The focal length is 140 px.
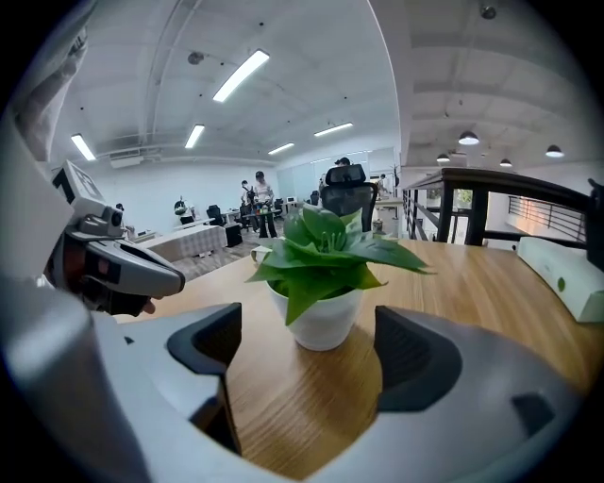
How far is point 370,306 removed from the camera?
0.649 ft

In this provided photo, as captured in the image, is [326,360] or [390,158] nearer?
[326,360]

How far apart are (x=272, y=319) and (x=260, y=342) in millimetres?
43

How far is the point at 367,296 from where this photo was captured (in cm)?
21.9

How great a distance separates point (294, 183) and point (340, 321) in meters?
5.925

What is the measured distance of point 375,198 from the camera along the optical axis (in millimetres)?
1109

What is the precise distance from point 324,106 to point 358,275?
499.5 centimetres

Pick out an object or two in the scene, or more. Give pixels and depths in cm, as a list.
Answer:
- leafy green potted plant [325, 317]: 11.2 cm

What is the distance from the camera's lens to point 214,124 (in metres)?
3.125

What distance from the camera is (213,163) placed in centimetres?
443.6

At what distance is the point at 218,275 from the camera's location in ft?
1.117

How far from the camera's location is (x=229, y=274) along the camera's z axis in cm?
34.5

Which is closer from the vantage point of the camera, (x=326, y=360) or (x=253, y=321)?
(x=326, y=360)

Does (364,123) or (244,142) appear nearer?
(364,123)

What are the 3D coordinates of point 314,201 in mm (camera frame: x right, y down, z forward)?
(287, -1368, 5251)

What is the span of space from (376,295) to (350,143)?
5.452 meters

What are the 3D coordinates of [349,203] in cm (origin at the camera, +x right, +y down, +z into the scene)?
(37.3, -30.2, 120.0)

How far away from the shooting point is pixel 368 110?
325.1 cm
